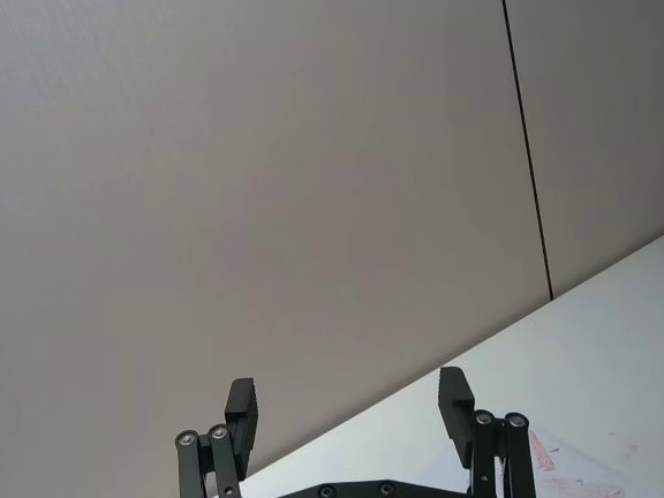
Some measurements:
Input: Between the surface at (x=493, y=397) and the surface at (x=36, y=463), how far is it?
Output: Approximately 37.3 cm.
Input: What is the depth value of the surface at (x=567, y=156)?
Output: Approximately 51.9 cm.
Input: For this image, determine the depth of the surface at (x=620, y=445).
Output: Approximately 33.6 cm.
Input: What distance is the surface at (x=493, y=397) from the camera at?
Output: Approximately 41.6 cm.
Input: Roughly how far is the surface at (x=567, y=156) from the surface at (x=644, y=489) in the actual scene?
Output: Approximately 34.8 cm.
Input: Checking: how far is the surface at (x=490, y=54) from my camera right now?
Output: Approximately 44.8 cm.
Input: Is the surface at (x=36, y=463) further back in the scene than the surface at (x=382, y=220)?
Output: No.
